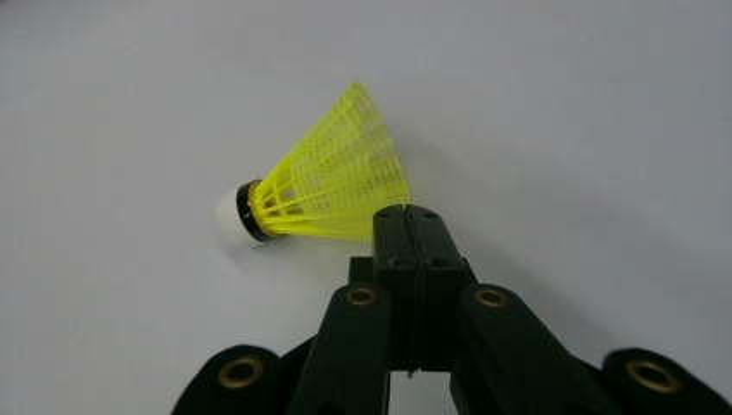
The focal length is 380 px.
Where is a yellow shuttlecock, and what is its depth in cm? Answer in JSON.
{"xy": [337, 178], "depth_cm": 12.6}
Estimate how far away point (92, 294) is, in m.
0.17
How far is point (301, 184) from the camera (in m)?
0.13
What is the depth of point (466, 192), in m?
0.17
